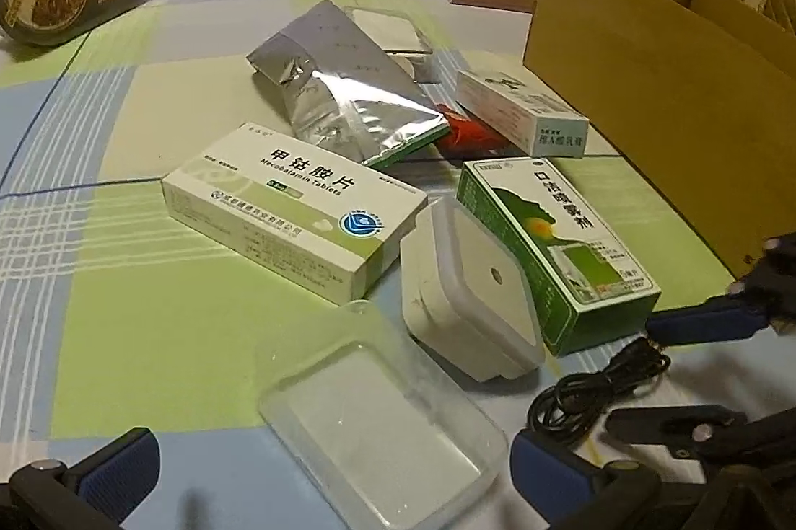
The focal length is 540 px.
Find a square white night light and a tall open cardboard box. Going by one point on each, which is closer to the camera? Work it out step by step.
Square white night light: pixel (469, 296), depth ≈ 18.6 cm
Tall open cardboard box: pixel (706, 97), depth ≈ 26.4 cm
Depths: 18.6 < 26.4
Answer: square white night light
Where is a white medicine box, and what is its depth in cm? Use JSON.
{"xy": [288, 210], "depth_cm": 25.4}
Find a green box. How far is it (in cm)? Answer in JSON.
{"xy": [563, 248], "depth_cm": 23.8}
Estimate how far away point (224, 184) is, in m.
0.266
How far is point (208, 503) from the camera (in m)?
0.182
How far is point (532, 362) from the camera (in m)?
0.204
